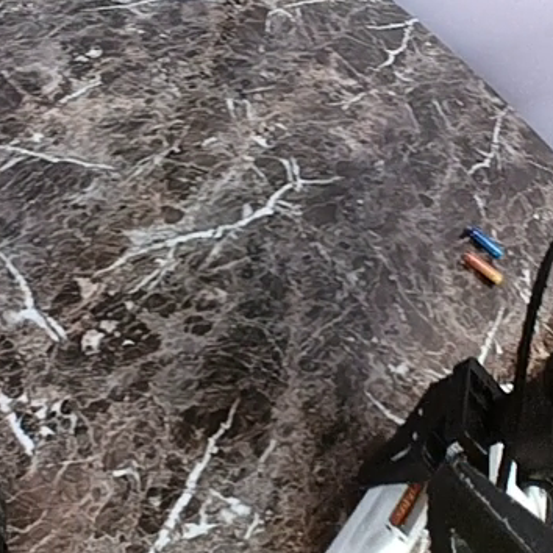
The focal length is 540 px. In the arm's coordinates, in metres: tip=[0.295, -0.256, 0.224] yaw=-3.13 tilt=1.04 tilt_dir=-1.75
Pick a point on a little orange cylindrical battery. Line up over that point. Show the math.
Little orange cylindrical battery: pixel (472, 260)
Where the gripper would land: (103, 519)
Gap right in the image ≈ 0.310 m
Gap up in the image ≈ 0.206 m
Image right, in the arm's axes = (cos(yaw), sin(yaw)) = (cos(-3.13), sin(-3.13)) = (-1.000, -0.012)
Image up, in the arm's axes = (-sin(yaw), cos(yaw)) = (0.012, -1.000)
Move = gap right · image right + gap up · image up = 0.310 · (-1.000, -0.012) + 0.206 · (0.012, -1.000) = (-0.308, -0.210) m
Goal = tip + move = (0.295, -0.256) + (-0.308, -0.210) = (-0.013, -0.466) m
Length of the move = √((-0.308)² + (-0.210)²) = 0.373 m
Lined up before the move (within 0.02 m)? 0.373 ≥ 0.02, so no
